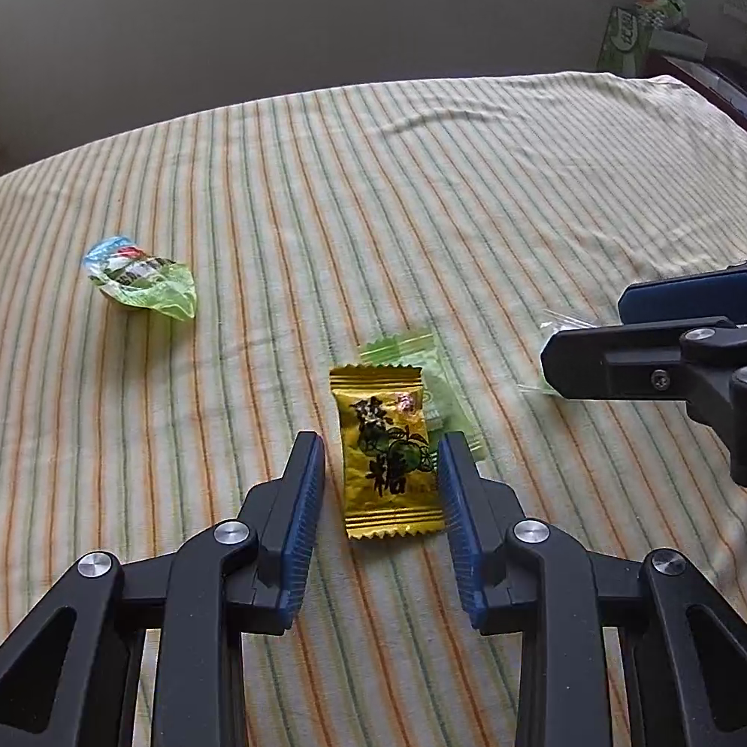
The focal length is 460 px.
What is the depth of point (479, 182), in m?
0.22
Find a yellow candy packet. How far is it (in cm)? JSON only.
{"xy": [391, 485], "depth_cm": 11.5}
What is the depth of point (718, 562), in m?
0.10
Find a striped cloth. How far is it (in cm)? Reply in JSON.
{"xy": [328, 221], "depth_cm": 19.5}
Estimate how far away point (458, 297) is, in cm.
17.1
